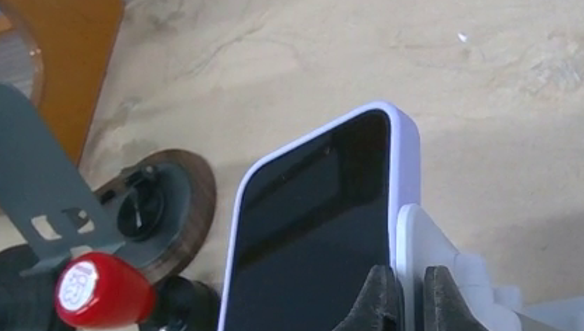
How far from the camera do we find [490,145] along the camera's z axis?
0.956 ft

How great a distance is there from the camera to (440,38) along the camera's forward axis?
0.34 m

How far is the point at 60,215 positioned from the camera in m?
0.35

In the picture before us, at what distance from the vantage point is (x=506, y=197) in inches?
10.80

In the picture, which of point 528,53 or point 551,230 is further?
point 528,53

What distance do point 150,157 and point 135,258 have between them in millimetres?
72

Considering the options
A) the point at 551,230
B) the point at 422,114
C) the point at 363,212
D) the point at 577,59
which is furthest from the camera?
the point at 422,114

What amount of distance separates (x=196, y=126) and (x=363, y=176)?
268 millimetres

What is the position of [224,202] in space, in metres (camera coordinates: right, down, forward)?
(-0.038, 0.023, 0.378)

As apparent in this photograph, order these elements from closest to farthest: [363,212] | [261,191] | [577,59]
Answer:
[363,212] → [261,191] → [577,59]

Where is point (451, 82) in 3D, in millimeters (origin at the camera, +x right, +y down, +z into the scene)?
(86, -45, 322)

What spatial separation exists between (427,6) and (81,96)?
26.8 cm

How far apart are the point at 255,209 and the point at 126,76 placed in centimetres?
32.0

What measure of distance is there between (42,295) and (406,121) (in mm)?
314

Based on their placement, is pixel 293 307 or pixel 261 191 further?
pixel 261 191

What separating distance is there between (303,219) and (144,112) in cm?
30.3

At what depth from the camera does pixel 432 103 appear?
323 mm

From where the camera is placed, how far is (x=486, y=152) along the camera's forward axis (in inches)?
11.47

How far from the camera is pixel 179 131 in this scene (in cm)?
43.1

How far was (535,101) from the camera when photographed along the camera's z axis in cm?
28.7

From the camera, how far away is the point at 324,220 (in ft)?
0.57

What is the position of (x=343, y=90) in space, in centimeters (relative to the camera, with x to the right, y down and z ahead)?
(3.1, -4.4, 36.4)

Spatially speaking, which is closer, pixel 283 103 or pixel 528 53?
pixel 528 53
